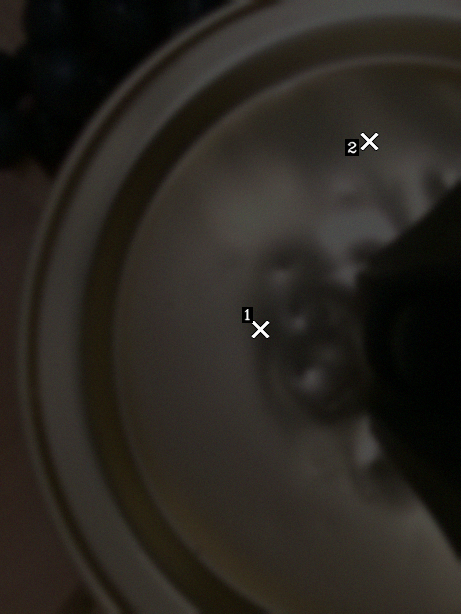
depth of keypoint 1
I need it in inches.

5.7 inches

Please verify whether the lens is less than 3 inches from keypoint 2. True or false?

False

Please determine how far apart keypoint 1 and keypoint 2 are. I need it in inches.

2.2 inches

